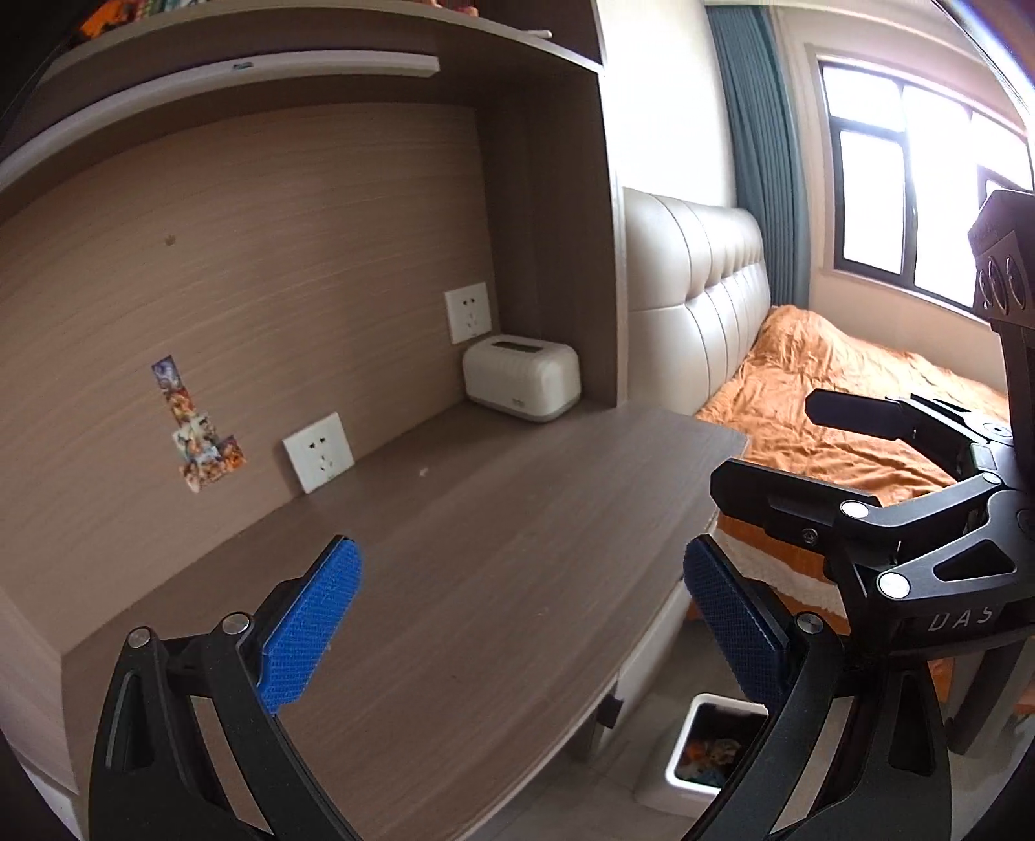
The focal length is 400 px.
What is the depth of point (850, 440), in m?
0.841
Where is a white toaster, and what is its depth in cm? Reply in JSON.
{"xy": [526, 378], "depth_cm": 54.1}
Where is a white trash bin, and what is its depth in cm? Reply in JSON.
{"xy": [713, 717], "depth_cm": 59.3}
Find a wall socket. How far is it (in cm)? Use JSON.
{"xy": [317, 451], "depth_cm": 47.6}
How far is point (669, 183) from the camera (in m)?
1.098
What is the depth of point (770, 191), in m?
1.560
